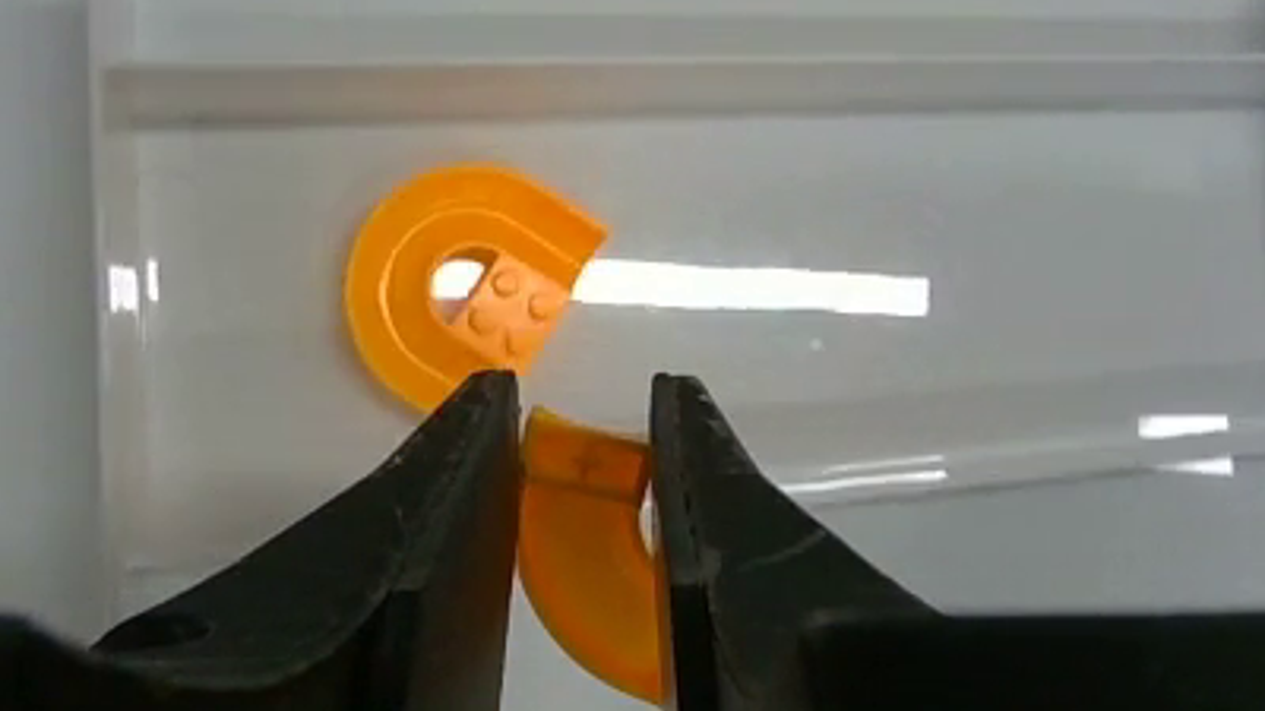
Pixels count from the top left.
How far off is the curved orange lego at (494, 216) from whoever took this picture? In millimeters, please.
It's 231 millimeters away.
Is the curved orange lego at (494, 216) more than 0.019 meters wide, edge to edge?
Yes.
